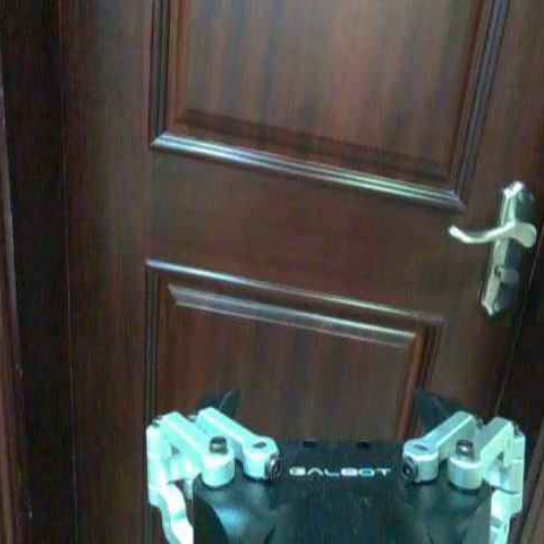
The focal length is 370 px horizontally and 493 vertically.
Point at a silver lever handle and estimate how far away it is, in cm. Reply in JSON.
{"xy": [520, 231], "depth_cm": 49.4}
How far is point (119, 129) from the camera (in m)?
0.500
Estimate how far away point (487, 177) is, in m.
0.517
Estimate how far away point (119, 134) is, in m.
0.502
